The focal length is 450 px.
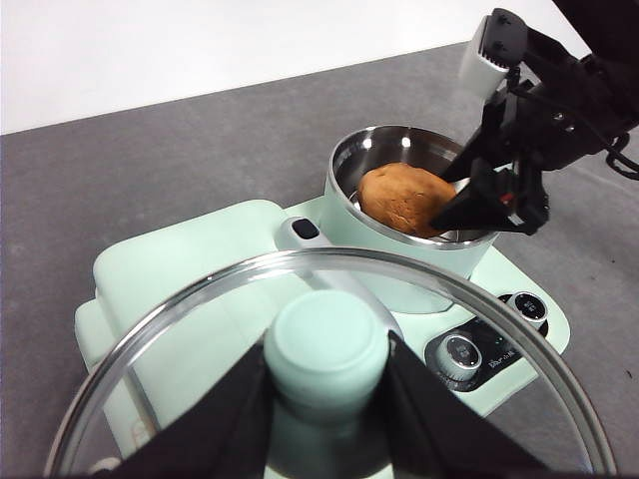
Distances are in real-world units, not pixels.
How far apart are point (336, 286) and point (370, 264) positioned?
0.259 feet

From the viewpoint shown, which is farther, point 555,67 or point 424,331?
point 424,331

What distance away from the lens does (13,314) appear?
39.9cm

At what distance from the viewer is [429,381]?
0.092 meters

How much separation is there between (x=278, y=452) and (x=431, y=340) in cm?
28.1

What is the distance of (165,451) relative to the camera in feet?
0.235

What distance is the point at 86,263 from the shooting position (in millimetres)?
447

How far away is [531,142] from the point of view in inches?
13.06

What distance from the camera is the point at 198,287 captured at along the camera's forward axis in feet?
0.556

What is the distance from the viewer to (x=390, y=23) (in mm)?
817

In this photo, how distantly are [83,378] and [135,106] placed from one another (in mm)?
407

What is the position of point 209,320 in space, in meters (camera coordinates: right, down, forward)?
(-0.084, 0.058, 0.324)

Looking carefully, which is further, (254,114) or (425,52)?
(425,52)

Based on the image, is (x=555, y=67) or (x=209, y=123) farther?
(x=209, y=123)

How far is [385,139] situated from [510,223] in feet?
0.493

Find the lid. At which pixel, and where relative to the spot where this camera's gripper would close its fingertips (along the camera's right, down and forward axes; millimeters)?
[329, 349], offset (0, -5, -21)

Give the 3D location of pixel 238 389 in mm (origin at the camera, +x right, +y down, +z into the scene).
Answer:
(-18, 30, 90)

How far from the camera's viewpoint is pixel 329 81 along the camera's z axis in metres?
0.771
